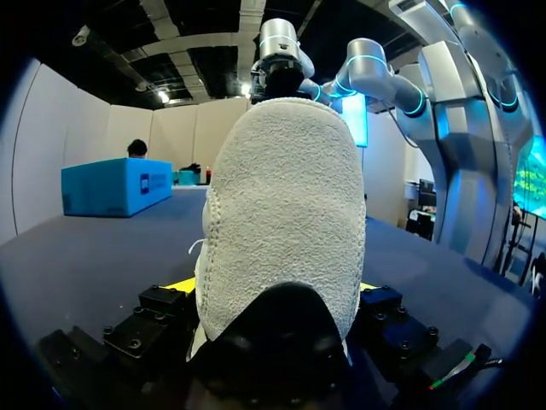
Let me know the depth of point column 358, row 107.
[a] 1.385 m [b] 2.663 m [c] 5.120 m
[a] 1.385 m
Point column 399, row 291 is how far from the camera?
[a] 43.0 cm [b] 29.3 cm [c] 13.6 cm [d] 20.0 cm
[c] 13.6 cm
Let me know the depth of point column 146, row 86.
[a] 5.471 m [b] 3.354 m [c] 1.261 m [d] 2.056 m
[b] 3.354 m
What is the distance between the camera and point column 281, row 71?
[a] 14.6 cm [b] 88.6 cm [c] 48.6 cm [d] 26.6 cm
[d] 26.6 cm
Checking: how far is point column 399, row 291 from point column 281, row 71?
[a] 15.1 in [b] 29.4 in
[a] 15.1 in
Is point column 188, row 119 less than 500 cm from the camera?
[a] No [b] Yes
[b] Yes
